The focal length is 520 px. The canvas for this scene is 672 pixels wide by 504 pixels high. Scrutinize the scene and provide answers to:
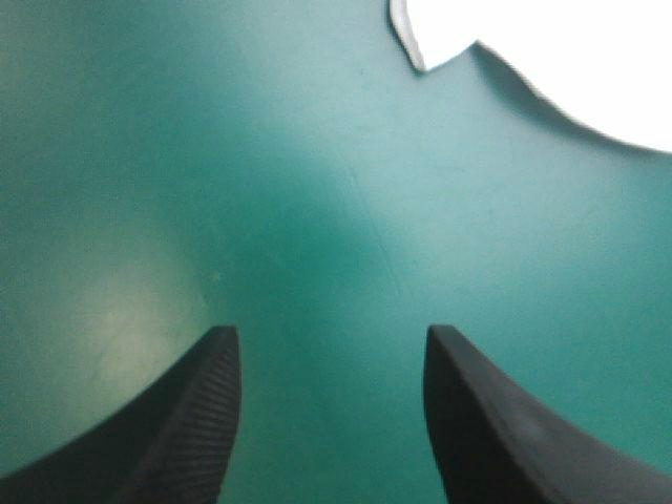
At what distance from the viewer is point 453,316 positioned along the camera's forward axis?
0.799ft

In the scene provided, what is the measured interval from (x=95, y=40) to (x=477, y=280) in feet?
0.66

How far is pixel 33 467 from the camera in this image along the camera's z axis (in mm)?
66

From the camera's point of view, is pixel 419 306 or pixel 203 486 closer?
pixel 203 486

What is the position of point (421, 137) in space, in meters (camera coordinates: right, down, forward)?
(0.040, -0.040, 0.234)

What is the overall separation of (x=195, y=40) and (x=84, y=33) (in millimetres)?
47

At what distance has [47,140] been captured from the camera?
9.01 inches

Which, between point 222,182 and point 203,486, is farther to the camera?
point 222,182

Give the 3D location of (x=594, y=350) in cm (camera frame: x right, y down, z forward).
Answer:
(12.4, 5.9, 24.7)

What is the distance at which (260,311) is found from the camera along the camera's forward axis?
240mm

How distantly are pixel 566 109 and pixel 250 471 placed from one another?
0.22 m

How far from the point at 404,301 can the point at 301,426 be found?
7.7 cm

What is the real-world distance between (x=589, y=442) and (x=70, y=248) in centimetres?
22.3

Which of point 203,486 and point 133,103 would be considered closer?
point 203,486

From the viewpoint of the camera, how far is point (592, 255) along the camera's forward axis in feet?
0.80

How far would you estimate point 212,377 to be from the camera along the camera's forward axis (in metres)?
0.10

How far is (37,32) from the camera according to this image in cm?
22.3

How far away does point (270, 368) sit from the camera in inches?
9.58

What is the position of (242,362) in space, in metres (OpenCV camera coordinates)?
(-0.042, 0.064, 0.243)

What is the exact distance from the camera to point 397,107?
23.2 centimetres
